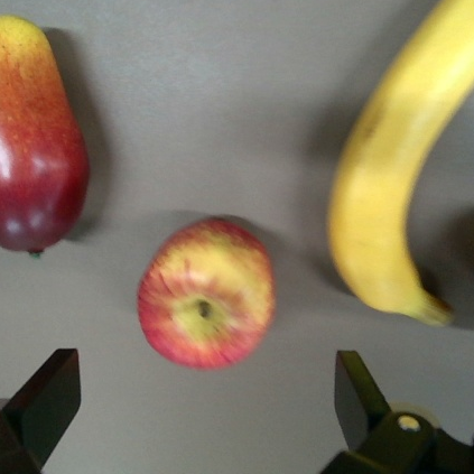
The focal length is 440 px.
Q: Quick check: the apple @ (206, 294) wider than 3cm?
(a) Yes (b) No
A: (a) Yes
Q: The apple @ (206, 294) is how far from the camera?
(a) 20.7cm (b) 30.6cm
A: (a) 20.7cm
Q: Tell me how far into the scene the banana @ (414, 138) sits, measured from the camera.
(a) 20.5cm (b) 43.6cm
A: (a) 20.5cm
